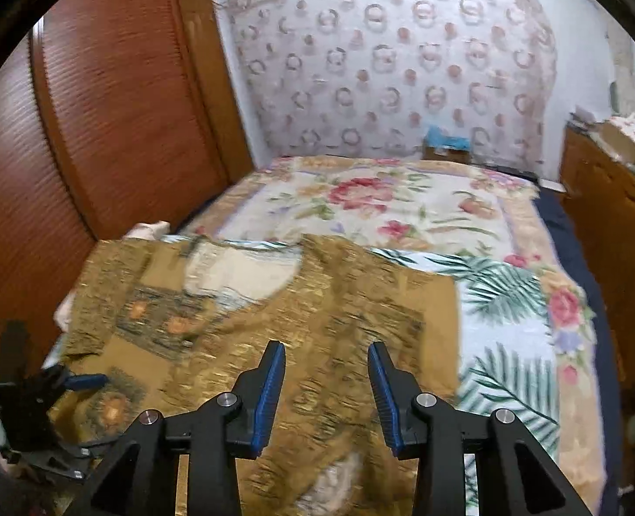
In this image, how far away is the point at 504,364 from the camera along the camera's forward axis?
199 millimetres

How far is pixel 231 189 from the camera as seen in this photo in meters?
1.229

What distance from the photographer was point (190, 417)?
0.237ft

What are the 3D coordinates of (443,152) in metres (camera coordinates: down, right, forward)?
(-0.650, 0.746, 1.430)

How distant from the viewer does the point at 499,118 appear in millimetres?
1276

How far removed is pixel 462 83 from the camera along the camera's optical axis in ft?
4.152

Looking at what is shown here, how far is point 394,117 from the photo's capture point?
5.249ft

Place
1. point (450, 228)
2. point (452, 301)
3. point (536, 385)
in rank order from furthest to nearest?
1. point (450, 228)
2. point (452, 301)
3. point (536, 385)

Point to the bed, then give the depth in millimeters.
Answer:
(525, 315), 230 millimeters

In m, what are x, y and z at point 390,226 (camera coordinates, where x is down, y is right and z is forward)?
(-0.096, 0.215, 0.792)

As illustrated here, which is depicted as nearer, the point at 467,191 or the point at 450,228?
the point at 450,228

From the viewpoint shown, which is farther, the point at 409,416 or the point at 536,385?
the point at 536,385

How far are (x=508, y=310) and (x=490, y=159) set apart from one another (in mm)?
1705

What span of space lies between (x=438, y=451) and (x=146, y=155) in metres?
1.123

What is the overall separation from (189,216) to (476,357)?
1143mm

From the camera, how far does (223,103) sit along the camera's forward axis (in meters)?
1.658

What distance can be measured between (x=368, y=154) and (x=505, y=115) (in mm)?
1029

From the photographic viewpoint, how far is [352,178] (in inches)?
43.01
